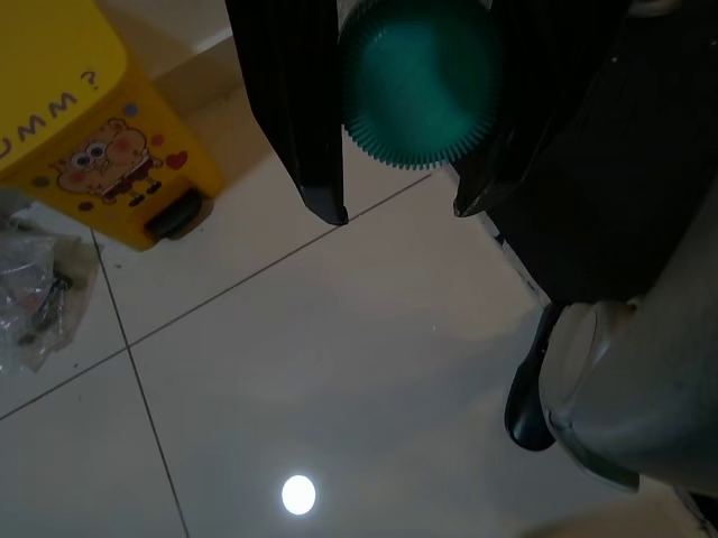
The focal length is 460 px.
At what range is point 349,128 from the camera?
85 mm

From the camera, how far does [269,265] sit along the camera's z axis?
0.673 meters

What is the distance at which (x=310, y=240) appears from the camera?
2.212ft

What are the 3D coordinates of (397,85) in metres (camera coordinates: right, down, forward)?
(0.007, -0.031, 0.078)

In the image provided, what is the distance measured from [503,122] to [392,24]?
0.082 ft

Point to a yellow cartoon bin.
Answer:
(79, 123)

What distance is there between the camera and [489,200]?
0.316 feet

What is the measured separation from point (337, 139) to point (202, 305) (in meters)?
0.640

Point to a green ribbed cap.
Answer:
[421, 79]

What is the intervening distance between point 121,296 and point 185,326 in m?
0.111

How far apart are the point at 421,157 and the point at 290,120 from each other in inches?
1.03

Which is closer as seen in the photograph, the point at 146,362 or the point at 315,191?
the point at 315,191

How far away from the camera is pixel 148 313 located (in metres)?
0.672

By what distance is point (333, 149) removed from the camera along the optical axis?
83 mm

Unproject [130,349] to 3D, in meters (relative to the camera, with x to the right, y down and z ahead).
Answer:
(-0.336, 0.125, 0.666)

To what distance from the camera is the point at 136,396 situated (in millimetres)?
649

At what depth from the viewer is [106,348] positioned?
0.664 meters
